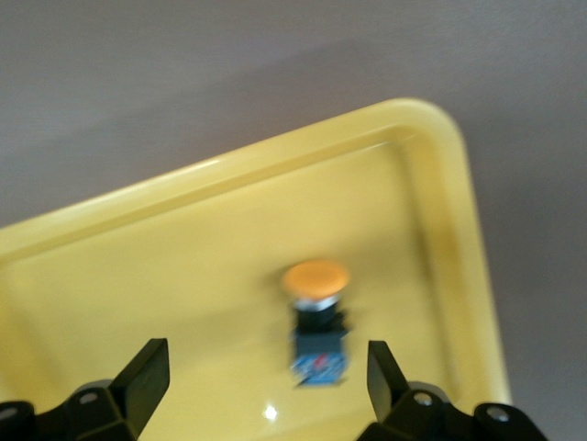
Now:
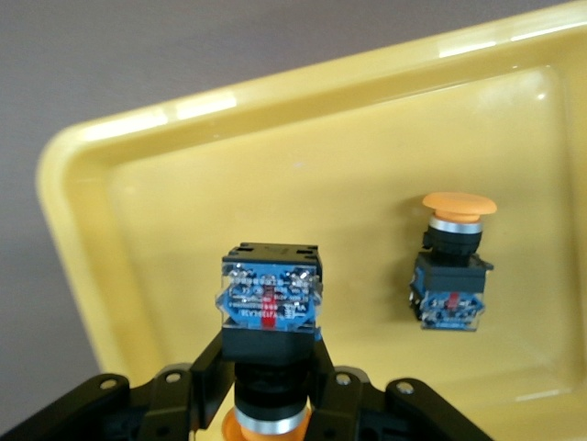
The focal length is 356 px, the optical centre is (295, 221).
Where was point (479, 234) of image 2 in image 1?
[334, 305]
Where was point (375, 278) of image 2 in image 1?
[262, 338]
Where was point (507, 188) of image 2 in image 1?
[370, 249]
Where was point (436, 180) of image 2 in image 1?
[303, 249]
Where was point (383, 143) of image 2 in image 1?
[248, 221]
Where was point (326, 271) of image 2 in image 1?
[216, 337]
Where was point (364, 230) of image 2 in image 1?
[244, 298]
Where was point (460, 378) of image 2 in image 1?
[354, 410]
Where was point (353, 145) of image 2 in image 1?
[220, 226]
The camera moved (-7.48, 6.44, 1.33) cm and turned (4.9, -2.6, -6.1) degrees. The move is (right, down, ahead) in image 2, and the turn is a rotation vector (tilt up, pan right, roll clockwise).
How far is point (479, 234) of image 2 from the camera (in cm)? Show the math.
In image 1: (334, 305)
Lens distortion: small
Without the rotation = (334, 305) rotated by (-4.9, 2.6, 6.1) degrees = (340, 343)
Parallax in x = 340 - 479 = -139 px
Pixels from centre = 340 - 295 = 45 px
Depth = (focal length × move right - pixels from centre × move ahead) / parallax = (356 × (-7.48) - 45 × 1.33) / (-139) = (-2662.88 - 59.85) / (-139) = -2722.73 / (-139) = 19.6 cm
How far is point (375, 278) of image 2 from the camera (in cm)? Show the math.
In image 1: (262, 338)
Lens distortion: small
Without the rotation = (262, 338) rotated by (-4.9, 2.6, 6.1) degrees = (263, 369)
Parallax in x = 263 - 375 = -112 px
Pixels from centre = 263 - 295 = -32 px
Depth = (focal length × move right - pixels from centre × move ahead) / parallax = (356 × (-7.48) - (-32) × 1.33) / (-112) = (-2662.88 - (-42.56)) / (-112) = -2620.32 / (-112) = 23.4 cm
